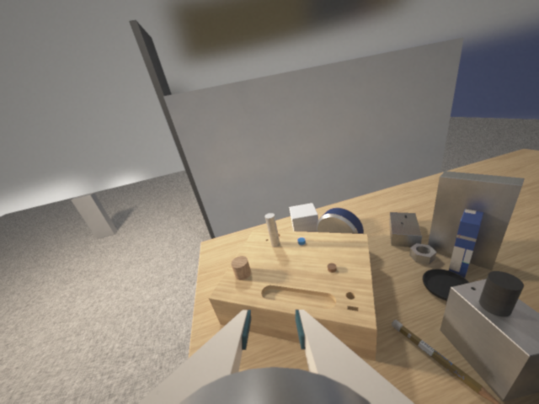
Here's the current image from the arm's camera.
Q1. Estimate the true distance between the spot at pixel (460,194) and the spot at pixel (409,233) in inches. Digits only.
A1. 4.2

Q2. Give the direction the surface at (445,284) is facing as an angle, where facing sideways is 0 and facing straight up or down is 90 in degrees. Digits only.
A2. 90

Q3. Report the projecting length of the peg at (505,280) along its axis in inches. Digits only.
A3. 1.4

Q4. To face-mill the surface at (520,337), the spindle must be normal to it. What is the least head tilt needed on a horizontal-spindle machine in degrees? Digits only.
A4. 90

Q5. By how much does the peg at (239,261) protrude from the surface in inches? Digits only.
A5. 1.0

